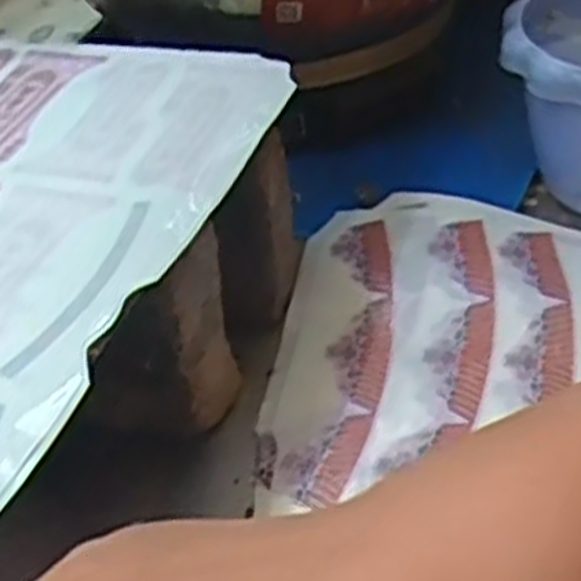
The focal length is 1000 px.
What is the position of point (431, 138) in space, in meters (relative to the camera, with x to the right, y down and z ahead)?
(0.097, -0.104, 0.684)

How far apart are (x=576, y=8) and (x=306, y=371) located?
11.12 inches

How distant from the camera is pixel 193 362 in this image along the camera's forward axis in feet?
1.56

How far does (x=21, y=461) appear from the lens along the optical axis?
1.145 ft

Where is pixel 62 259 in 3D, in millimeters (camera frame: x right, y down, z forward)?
(-98, -13, 428)

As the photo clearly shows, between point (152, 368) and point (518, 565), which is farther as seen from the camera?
point (152, 368)

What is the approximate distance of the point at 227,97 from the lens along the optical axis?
1.665ft

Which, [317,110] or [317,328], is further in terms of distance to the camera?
[317,110]

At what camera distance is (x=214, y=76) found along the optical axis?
0.52m

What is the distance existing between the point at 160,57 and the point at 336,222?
0.16 metres

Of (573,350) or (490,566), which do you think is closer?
(490,566)

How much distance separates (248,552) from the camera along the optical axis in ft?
0.70

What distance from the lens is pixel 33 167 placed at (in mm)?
483

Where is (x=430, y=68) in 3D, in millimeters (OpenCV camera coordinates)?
(95, -152, 679)

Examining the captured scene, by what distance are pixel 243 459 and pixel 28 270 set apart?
0.507ft

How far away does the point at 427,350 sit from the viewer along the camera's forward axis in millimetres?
544

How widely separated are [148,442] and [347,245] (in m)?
0.17

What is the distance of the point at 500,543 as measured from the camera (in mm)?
218

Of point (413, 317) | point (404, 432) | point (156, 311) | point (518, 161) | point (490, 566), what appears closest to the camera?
point (490, 566)

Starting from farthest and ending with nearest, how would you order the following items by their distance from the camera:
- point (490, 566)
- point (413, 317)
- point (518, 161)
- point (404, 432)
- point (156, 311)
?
point (518, 161) → point (413, 317) → point (404, 432) → point (156, 311) → point (490, 566)

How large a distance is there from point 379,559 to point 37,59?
435 mm

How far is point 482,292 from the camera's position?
0.56m

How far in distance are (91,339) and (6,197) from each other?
4.41 inches
